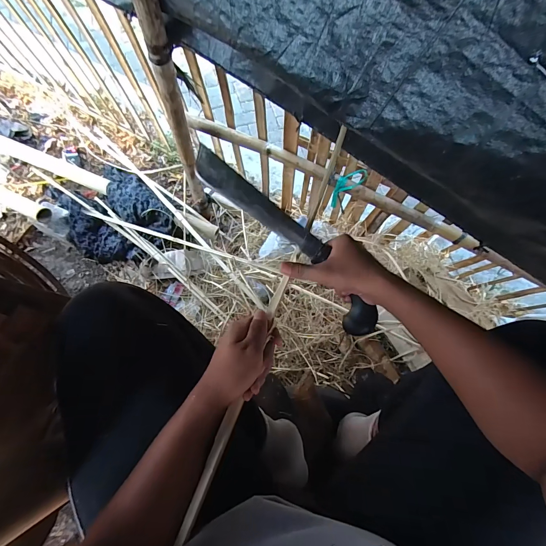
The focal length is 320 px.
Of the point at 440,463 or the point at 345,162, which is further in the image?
the point at 345,162

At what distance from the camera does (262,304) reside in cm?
117.0

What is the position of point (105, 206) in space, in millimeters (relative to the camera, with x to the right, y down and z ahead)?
(-705, -280, 1325)

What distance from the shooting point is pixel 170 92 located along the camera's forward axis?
78.8 cm

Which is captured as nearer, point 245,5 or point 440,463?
point 440,463

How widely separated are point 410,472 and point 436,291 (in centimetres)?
59.5

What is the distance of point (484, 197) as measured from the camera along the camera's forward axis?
19.78 inches

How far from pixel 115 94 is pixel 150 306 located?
4.309ft

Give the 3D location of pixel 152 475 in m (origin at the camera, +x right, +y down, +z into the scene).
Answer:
(-0.128, 0.217, 0.337)

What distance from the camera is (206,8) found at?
0.560 m

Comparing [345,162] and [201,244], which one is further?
[201,244]

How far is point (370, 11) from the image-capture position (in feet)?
1.437

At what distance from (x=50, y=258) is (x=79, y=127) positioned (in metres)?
0.647

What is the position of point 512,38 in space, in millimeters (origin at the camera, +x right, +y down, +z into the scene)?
(275, -269, 362)

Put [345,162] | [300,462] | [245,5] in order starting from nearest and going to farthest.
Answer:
1. [245,5]
2. [300,462]
3. [345,162]

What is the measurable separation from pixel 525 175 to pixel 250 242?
0.932 metres

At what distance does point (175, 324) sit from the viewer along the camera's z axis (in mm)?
471

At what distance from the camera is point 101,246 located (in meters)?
1.269

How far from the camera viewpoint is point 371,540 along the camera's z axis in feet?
0.945

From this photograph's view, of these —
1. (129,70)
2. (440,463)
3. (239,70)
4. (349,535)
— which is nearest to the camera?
(349,535)

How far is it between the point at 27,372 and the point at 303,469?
496mm

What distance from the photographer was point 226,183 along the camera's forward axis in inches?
19.41

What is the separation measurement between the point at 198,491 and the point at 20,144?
1.751 metres
